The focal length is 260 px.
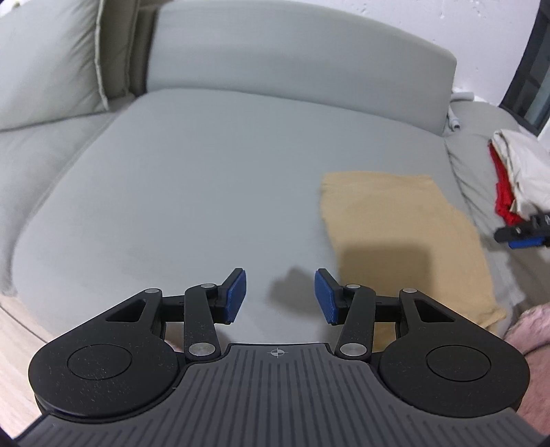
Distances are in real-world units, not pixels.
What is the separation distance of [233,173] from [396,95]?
0.510 metres

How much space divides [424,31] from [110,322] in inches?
36.03

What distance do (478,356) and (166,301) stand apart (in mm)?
109

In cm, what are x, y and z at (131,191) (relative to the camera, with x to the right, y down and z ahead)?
(-23.1, -3.5, 35.6)

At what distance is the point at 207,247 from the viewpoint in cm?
31.0

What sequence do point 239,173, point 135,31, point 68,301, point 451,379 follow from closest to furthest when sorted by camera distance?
point 451,379 → point 68,301 → point 239,173 → point 135,31

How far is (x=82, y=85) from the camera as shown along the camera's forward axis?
0.426 m

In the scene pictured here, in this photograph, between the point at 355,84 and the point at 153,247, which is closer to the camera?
the point at 153,247

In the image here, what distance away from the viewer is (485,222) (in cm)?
41.9

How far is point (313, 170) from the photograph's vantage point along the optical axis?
1.413ft

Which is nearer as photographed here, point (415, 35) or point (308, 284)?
point (308, 284)

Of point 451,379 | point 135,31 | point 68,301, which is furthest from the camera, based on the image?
point 135,31

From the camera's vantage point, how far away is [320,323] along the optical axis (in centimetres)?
26.1

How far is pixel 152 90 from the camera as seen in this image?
62.3 centimetres

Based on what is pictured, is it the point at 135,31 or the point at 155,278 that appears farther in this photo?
the point at 135,31

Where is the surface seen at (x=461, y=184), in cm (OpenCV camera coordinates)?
(43.0, -7.0, 50.6)

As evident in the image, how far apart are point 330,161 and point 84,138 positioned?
0.539m

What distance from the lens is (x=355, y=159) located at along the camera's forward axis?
0.470m

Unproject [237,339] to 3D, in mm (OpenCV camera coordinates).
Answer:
(-44, 127, 239)

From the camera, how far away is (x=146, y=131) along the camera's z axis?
46.5cm

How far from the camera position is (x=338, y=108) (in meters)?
0.612

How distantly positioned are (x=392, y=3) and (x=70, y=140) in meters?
0.925

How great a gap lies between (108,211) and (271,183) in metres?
0.255
